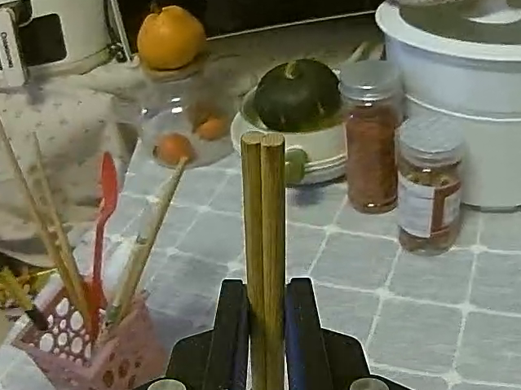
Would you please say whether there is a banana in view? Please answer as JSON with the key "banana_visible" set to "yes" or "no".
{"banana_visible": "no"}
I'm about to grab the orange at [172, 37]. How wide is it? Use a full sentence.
The orange at [172, 37] measures 8.2 centimetres across.
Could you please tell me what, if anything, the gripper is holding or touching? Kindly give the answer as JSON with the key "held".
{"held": "two light brown sticks that look wooden, side by side"}
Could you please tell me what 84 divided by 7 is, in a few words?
It is twelve.
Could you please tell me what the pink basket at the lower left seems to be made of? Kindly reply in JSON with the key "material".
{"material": "plastic"}
